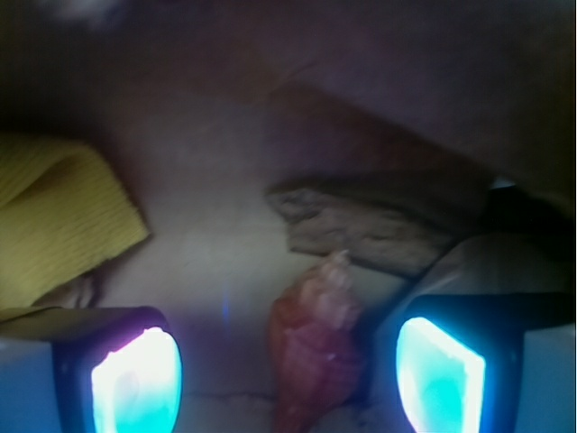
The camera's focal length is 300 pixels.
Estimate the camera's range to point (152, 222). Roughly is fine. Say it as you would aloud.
one hundred four millimetres
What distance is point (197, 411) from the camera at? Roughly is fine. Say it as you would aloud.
ninety-eight millimetres
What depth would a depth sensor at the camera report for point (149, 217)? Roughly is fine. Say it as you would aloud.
one hundred four millimetres
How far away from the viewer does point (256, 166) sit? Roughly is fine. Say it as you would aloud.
one hundred one millimetres
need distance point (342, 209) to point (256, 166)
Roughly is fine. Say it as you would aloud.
thirty-two millimetres
